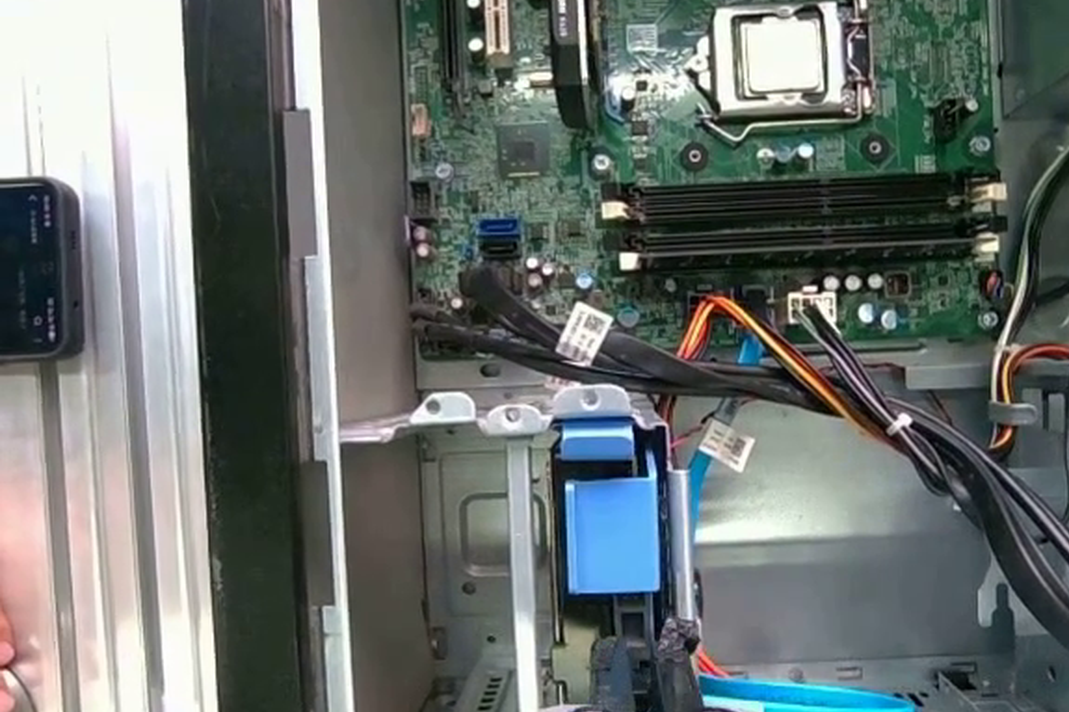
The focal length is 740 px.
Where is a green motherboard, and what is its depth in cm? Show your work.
Location: (497, 168)
Edges: (411, 136), (993, 136)
Size in the image = 993 - 411 = 582 px
Actual size ≈ 24.4 cm
Depth = focal length × actual size / size in the image = 740 × 24.4 / 582 = 31.0 cm
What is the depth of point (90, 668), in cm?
33.8
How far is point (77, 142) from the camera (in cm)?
33.1
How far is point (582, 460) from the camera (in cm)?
17.1
